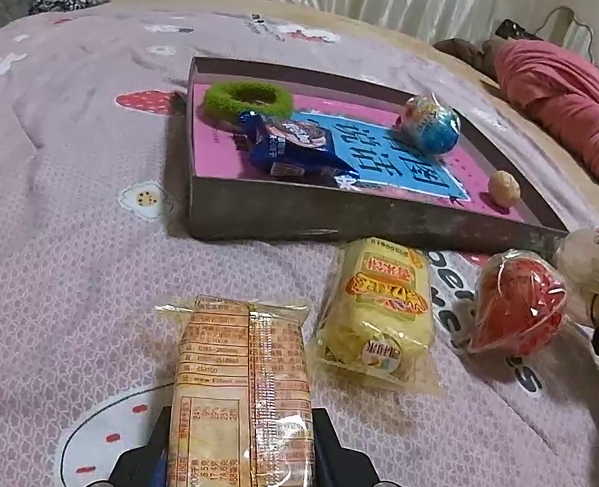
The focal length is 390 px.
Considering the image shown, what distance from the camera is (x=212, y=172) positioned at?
23.9cm

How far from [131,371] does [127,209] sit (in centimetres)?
10.4

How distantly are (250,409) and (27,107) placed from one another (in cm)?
32.3

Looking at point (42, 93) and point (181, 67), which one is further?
point (181, 67)

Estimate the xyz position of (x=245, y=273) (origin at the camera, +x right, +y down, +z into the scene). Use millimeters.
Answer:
(-25, 14, 182)

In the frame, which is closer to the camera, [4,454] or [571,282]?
[4,454]

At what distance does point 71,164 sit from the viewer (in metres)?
0.21

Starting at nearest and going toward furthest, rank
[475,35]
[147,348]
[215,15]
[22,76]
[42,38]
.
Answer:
[147,348] < [22,76] < [42,38] < [215,15] < [475,35]

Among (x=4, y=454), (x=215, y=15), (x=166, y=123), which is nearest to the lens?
(x=4, y=454)

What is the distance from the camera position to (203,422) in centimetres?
9.0

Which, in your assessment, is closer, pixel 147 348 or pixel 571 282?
pixel 147 348

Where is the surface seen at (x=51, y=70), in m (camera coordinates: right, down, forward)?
(-0.257, -0.207, 0.332)

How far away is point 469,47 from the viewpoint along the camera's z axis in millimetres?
1485

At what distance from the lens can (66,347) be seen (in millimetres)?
119

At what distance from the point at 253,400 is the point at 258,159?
171 mm

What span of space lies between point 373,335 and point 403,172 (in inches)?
8.09

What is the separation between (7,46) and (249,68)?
38.2 centimetres

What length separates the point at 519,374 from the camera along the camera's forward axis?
170mm

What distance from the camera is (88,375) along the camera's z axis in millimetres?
113

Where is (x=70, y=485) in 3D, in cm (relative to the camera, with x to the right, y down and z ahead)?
(-6.6, 6.9, 8.2)

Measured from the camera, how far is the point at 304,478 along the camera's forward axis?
0.09 m

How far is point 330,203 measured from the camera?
208 mm

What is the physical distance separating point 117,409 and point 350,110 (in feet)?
1.18
